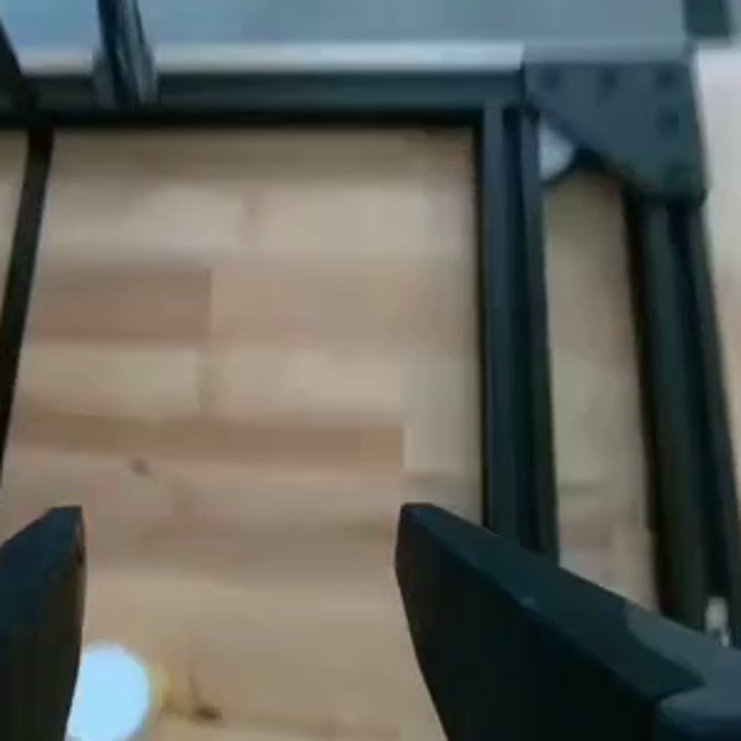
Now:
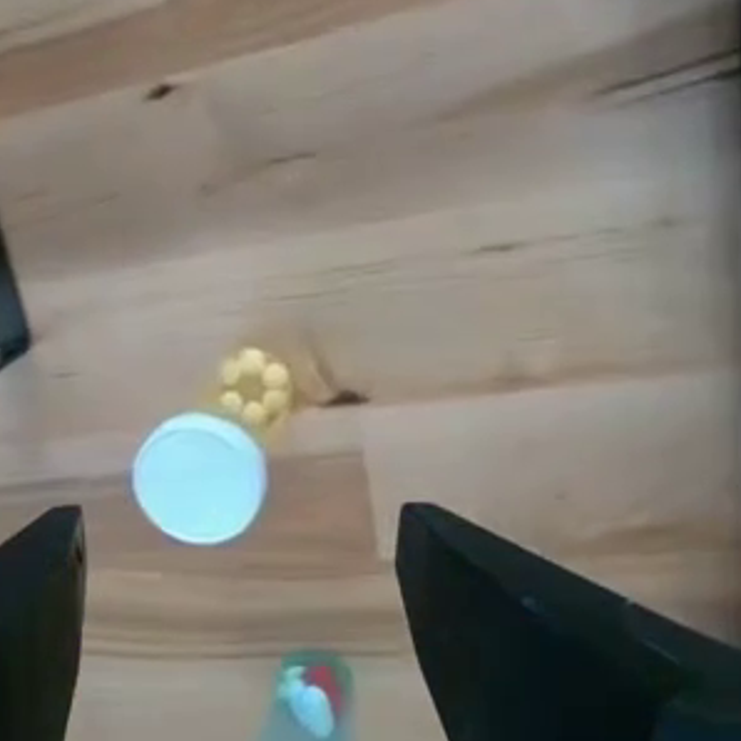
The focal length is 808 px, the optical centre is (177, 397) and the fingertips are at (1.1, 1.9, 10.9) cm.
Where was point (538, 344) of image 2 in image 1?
[350, 702]
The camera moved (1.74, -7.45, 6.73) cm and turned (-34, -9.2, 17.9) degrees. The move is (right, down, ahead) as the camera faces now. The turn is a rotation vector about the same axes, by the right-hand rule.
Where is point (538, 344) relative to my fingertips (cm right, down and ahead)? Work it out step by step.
Match in image 1: (350, 702)
Lens distortion: small
Without the rotation = (350, 702) rotated by (34, 9.2, -17.9) degrees = (501, 123)
Shift in y = 123 − 344 = -221 px
Pixels from centre = 123 − 397 = -274 px
Depth = (focal length × move down − pixels from centre × move ahead) / shift = (808 × (-7.45) − (-274) × 6.73) / (-221) = (-6019.6 − (-1844.02)) / (-221) = -4175.58 / (-221) = 18.9 cm
Right of the camera = (x − centre x) × depth / focal length = (538 − 177) × 18.9 / 808 = 8.4 cm
Down from the camera = (y − centre y) × depth / focal length = (344 − 397) × 18.9 / 808 = -1.2 cm
Offset = (right, down, depth) − fingertips = (8.4, -1.2, 18.9) − (1.1, 1.9, 10.9) = (7.3, -3.1, 8.0) cm
Between the fingers? no
